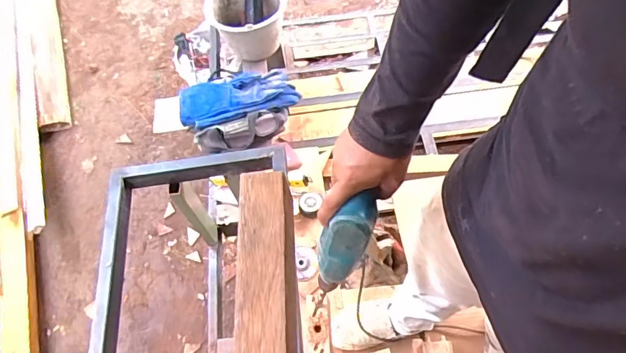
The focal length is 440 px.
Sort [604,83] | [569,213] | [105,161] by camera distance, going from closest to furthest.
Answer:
[604,83] → [569,213] → [105,161]

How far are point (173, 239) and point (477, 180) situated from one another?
1.775m

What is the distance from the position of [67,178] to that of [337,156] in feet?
6.807

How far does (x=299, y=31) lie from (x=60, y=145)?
1.415 meters

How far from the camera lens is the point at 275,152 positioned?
3.232ft

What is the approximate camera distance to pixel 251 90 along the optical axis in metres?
1.431

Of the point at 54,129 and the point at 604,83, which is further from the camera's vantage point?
the point at 54,129

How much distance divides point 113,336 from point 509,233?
2.833ft

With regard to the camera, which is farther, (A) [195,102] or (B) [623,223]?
(A) [195,102]

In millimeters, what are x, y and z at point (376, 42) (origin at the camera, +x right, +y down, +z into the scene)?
(349, -730, 2402)

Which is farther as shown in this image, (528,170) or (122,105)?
(122,105)

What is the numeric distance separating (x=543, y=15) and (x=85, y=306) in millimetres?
2051

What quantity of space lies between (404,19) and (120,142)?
81.85 inches

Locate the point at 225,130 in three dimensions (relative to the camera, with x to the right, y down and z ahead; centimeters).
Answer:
(-27.8, -14.5, 139.1)

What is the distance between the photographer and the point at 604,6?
0.661 ft

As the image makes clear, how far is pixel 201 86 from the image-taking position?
4.769ft

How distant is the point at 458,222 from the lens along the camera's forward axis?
0.538m

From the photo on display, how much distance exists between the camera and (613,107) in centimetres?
23.0

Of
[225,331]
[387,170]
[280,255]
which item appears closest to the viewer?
[280,255]

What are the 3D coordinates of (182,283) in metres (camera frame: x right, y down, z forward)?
(-0.572, 0.469, 1.926)

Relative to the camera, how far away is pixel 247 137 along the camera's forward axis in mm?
1399

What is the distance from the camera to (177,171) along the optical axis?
100.4 centimetres

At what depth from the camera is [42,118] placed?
7.346 ft
